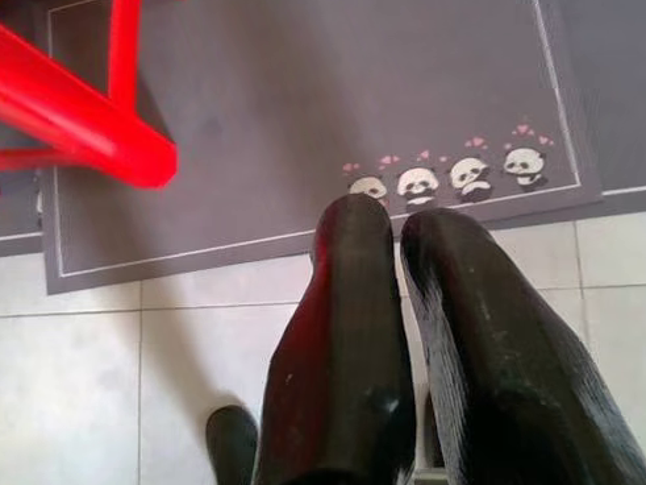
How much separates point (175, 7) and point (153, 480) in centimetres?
64.7

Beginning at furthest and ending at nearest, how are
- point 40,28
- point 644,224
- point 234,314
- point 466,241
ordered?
point 40,28
point 234,314
point 644,224
point 466,241

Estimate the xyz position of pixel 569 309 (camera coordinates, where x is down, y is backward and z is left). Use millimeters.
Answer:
(77, -604, -287)

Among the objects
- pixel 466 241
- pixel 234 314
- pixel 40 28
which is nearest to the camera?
pixel 466 241

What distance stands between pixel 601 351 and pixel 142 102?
26.69 inches

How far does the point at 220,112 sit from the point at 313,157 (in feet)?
0.491

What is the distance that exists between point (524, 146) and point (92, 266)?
1.948ft

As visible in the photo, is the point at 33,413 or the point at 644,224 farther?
the point at 33,413

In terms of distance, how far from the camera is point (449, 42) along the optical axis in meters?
0.668

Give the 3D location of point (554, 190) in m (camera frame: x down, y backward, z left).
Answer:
(-0.063, -0.619, -0.278)

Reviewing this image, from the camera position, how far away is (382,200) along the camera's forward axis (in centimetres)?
66.2

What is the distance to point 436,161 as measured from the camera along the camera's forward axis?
2.139 ft

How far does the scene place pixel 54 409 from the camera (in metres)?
0.741

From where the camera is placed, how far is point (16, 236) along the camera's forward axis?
784 mm

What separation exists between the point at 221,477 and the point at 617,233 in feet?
1.804

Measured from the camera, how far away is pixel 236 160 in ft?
2.344

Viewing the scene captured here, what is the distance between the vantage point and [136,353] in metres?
0.722

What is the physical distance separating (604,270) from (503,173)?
0.533ft

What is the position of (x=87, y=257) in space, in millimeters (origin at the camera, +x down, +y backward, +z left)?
(20, -753, 325)

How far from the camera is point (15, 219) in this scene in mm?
786

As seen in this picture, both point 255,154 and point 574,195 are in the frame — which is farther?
point 255,154

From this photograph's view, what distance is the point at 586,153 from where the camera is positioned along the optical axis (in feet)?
2.024

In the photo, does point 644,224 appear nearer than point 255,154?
Yes
